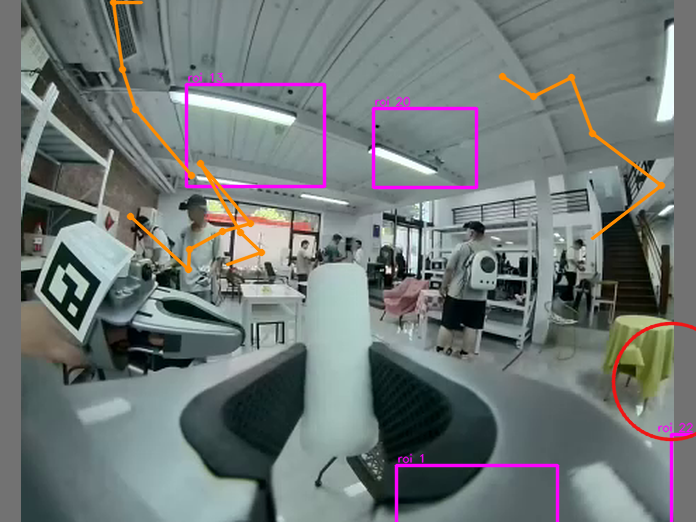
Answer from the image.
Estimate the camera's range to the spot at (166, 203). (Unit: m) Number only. 3.82
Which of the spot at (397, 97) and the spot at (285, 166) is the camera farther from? spot at (285, 166)
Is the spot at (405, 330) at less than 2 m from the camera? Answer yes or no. no
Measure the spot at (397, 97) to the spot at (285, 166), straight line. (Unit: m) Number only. 2.53
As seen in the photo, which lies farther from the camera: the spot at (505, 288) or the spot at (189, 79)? spot at (505, 288)
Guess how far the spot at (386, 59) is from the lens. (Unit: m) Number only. 1.33
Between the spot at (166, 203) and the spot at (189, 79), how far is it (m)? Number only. 3.60
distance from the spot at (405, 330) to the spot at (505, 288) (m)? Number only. 1.78
